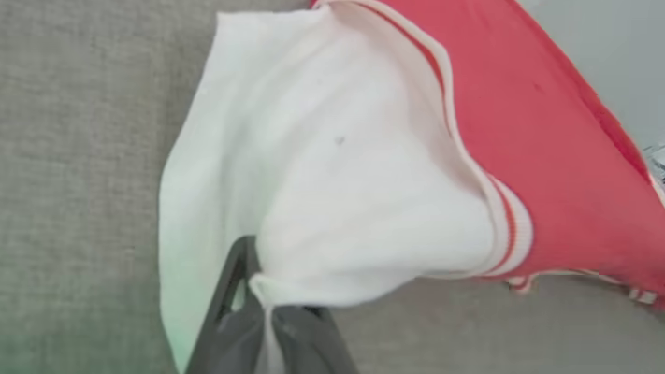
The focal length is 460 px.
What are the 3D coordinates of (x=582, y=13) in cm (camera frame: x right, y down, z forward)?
(42.1, -29.6, 83.7)

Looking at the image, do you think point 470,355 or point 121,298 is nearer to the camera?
point 121,298

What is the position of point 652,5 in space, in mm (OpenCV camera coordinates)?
(561, -322, 876)

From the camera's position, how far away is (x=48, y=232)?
98 mm

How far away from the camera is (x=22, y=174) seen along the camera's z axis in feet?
0.323

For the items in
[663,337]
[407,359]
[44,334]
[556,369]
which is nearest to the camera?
[44,334]

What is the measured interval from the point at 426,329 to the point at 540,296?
91 millimetres

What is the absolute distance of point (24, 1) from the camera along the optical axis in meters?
0.114

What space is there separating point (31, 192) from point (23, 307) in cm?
2.6

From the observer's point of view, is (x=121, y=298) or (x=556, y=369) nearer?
(x=121, y=298)

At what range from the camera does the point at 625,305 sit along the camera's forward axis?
31.1 cm

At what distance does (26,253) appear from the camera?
0.307ft

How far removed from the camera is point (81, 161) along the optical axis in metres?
0.109

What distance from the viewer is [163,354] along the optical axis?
10.7cm

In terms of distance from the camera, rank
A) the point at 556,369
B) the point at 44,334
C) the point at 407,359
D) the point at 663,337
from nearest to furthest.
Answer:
the point at 44,334
the point at 407,359
the point at 556,369
the point at 663,337

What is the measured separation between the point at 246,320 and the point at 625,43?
1100 mm

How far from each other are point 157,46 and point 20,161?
57mm

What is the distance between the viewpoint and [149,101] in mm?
128

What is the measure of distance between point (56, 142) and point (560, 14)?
89.1 centimetres

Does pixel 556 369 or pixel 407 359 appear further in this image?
pixel 556 369

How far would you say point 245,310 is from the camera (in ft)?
0.254

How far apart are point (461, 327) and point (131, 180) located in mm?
132

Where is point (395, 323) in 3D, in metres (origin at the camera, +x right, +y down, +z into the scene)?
(0.020, 0.046, 0.160)
